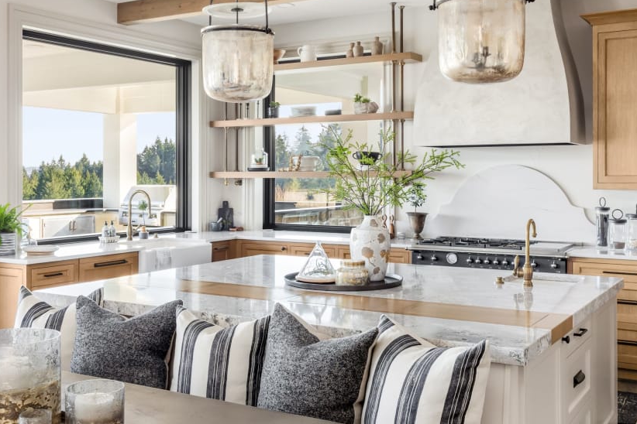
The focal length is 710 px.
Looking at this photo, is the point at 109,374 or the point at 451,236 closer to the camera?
the point at 109,374

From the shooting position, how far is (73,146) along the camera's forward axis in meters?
5.50

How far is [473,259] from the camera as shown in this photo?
497cm

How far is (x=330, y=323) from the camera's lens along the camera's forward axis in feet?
7.80

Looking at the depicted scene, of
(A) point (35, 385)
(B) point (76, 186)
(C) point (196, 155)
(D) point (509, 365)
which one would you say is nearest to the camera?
(A) point (35, 385)

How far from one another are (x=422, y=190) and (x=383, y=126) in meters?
0.65

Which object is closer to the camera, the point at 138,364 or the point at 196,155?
the point at 138,364

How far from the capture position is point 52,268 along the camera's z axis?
4.43m

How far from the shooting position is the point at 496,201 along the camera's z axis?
18.3 feet

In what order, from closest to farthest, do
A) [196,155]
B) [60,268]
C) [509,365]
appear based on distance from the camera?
[509,365] < [60,268] < [196,155]

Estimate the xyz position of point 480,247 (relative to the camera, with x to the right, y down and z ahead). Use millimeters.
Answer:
(1168, 252, 5137)

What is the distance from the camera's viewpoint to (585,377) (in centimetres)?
296

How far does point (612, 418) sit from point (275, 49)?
4362mm

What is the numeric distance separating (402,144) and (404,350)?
4064 mm

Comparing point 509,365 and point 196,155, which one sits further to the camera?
point 196,155

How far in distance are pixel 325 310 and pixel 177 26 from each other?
4.30 meters

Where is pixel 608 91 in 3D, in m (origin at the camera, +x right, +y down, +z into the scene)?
(1.97, -0.82, 4.85)

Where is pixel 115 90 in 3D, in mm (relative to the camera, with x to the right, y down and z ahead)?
(-1716, -1024, 5938)

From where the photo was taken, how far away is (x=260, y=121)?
642 centimetres

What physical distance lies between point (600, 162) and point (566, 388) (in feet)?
8.71

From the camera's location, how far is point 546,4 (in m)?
4.91

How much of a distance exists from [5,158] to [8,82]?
516 mm

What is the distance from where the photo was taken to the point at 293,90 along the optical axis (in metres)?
6.57
